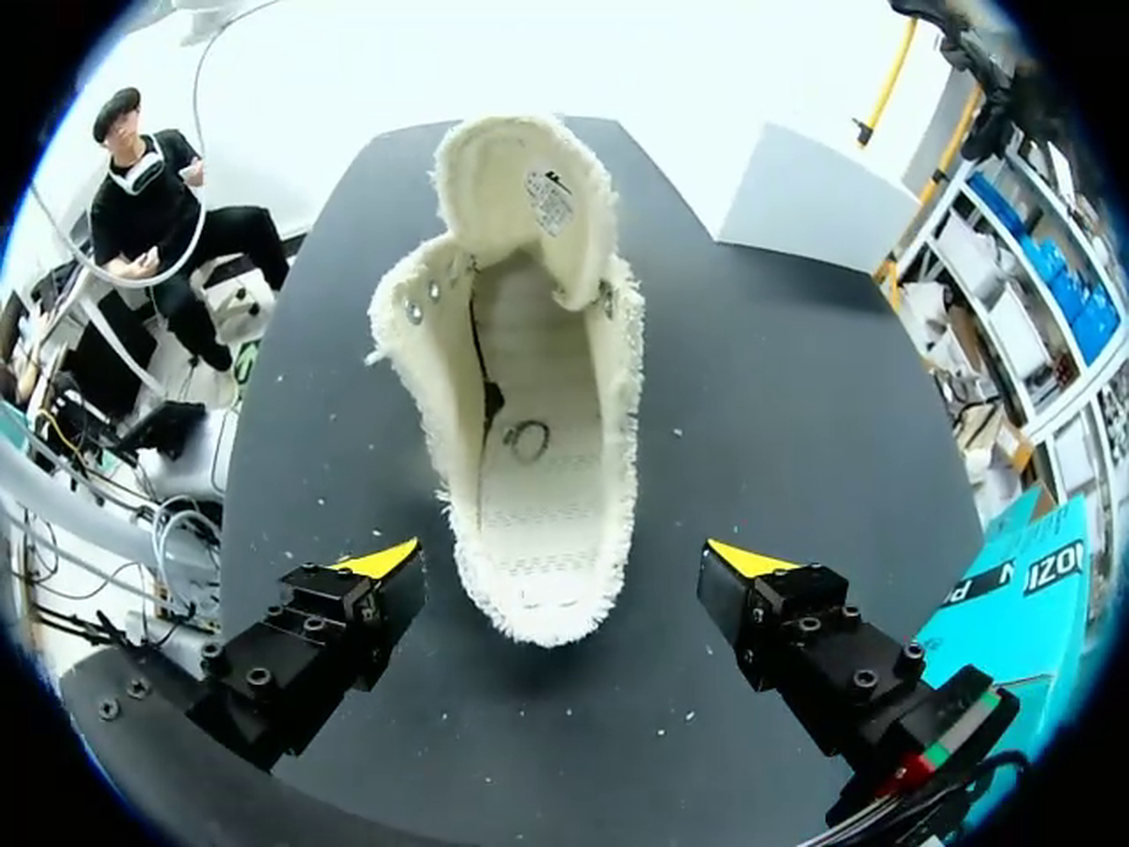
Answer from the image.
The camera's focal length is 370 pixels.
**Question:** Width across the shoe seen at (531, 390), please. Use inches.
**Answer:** about 3.3 inches

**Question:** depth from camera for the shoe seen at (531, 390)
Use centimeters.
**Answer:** about 20.5 centimeters

